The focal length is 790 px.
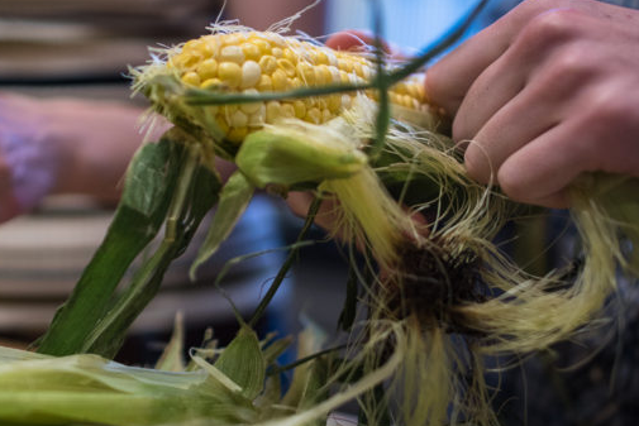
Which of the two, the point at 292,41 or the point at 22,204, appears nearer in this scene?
the point at 292,41

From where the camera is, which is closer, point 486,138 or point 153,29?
point 486,138

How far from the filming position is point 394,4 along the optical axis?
2.39 meters

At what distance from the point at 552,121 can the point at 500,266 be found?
0.09m

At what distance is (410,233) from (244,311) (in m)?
0.51

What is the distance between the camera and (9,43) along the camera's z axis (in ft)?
3.06

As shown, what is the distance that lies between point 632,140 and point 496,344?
5.3 inches

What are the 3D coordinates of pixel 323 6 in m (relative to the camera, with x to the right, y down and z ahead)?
(0.00, -0.23, 0.89)

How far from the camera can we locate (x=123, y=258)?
17.9 inches

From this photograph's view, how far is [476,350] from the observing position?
1.46 ft

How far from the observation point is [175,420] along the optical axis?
40 cm

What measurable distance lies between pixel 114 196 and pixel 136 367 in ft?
1.08

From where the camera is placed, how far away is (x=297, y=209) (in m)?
0.53

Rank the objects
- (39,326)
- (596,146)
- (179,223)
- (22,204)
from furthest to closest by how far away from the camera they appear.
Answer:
(39,326) → (22,204) → (179,223) → (596,146)

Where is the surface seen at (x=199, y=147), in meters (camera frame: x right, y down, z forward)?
(-0.07, -0.04, 0.47)

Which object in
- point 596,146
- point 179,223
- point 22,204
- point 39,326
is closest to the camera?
point 596,146

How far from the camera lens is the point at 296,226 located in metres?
1.21

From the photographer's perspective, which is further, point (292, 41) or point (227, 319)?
point (227, 319)

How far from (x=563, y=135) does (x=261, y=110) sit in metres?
0.16

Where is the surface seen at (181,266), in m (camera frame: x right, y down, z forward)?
(-0.17, 0.06, 0.93)

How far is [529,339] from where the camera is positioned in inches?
17.1

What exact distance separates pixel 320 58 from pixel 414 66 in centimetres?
17

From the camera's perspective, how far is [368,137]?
0.46m
